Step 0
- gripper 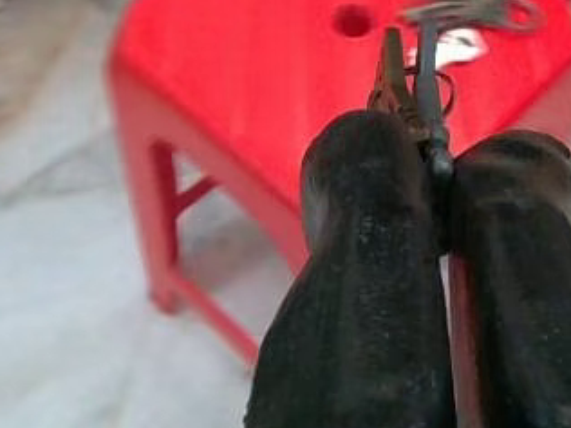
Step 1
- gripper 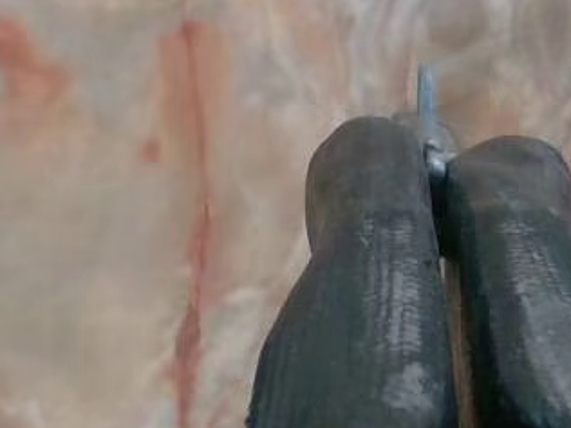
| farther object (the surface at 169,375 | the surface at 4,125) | the surface at 169,375 |
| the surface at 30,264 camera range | 0.32 meters |
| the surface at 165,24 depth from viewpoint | 0.29 meters |
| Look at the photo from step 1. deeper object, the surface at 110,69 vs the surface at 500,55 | the surface at 500,55 |
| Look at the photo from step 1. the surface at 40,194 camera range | 0.30 meters |
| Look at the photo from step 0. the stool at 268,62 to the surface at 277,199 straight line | 0.10 meters |
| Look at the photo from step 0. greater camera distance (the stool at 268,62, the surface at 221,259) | the surface at 221,259 |
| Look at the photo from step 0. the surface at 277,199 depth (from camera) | 0.44 meters |
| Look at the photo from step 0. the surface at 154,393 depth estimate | 0.84 meters |
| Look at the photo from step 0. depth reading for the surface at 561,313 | 0.06 meters |
